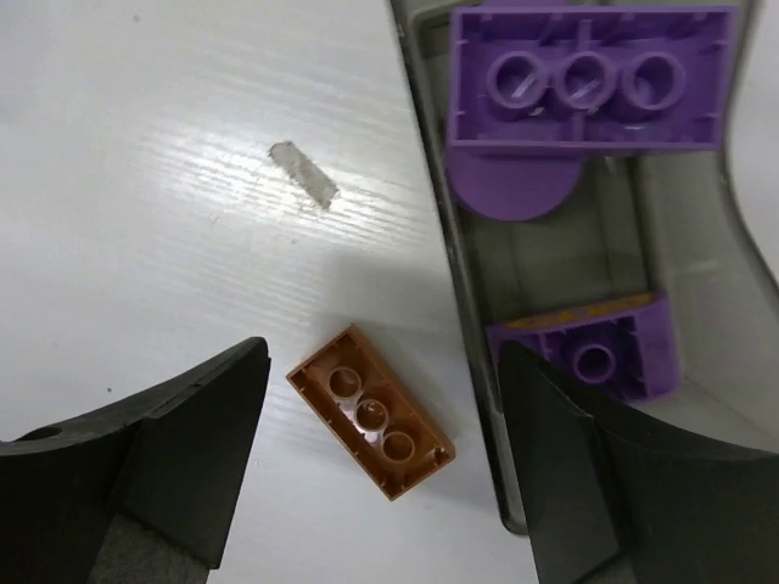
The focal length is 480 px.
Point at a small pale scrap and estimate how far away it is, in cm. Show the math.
Pixel: (302, 173)
Edges: (274, 143), (331, 198)
Span in the image = sqrt((331 - 274)^2 + (198 - 143)^2) = 79 px
Real span: about 2.9 cm
Depth = focal length * real span / span in the image = 480 * 2.9 / 79 = 17.6 cm
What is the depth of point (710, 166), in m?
0.164
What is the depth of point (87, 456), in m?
0.066
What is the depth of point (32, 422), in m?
0.206
